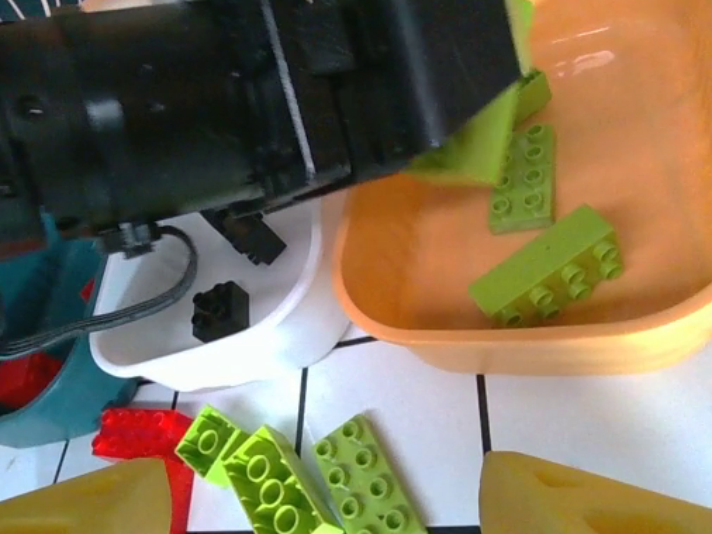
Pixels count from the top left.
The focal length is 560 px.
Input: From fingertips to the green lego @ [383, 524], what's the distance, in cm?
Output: Around 16.7 cm
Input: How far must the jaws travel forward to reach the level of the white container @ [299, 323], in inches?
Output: Around 6.7 in
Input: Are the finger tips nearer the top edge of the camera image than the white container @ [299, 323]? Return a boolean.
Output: False
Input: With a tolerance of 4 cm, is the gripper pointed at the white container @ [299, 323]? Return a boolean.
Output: False
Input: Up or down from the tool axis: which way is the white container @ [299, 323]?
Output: Down
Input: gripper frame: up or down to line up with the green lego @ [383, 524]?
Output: Down
